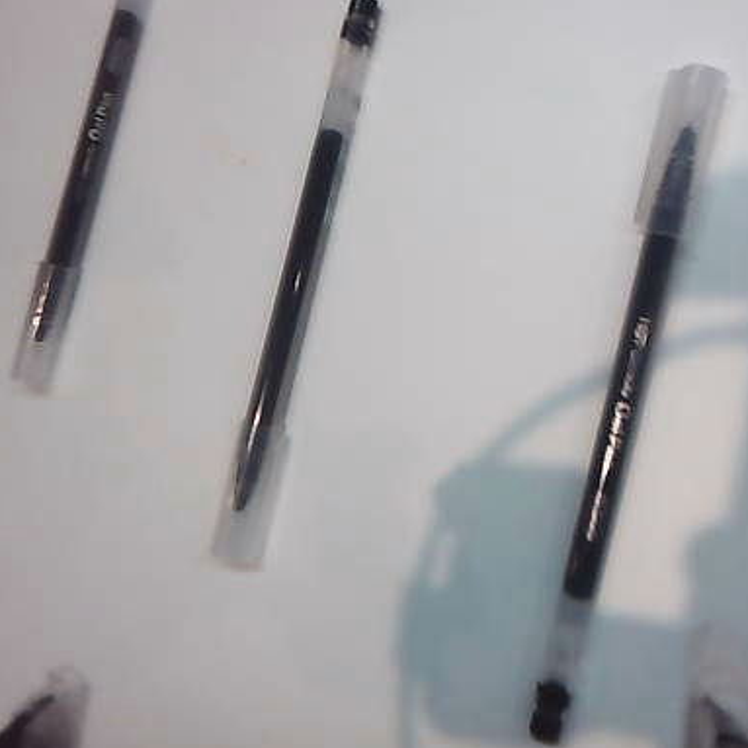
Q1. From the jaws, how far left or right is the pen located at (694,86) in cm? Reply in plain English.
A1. Around 6 cm to the right.

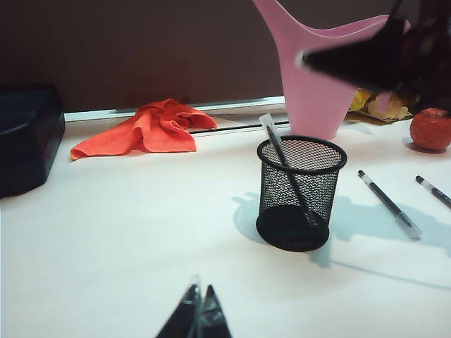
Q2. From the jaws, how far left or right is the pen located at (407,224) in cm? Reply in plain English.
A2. Around 21 cm to the right.

